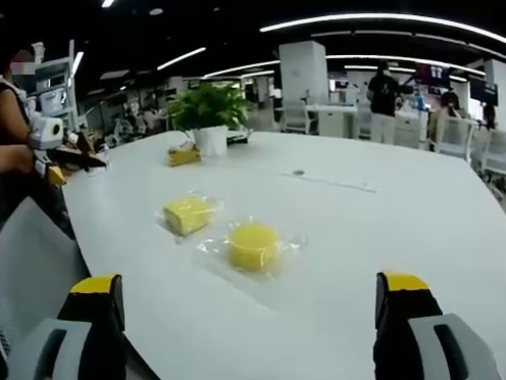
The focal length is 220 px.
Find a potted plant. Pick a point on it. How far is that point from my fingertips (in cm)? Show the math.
Where the fingertips would meet: pixel (266, 270), depth ~ 12.8 cm
Potted plant: pixel (207, 109), depth ~ 82.2 cm
Ahead = object depth - fingertip depth = 82.2 - 12.8 = 69.4 cm
Right of the fingertips ~ -17.5 cm
Down from the fingertips ~ -34.6 cm
Straight-line distance = sqrt(ahead**2 + right**2 + down**2) = sqrt(69.4**2 + (-17.5)**2 + (-34.6)**2) = 79.5 cm
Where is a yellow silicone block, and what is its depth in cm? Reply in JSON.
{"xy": [252, 241], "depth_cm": 30.9}
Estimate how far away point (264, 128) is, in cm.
523.1
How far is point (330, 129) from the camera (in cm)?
307.2
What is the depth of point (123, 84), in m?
4.924
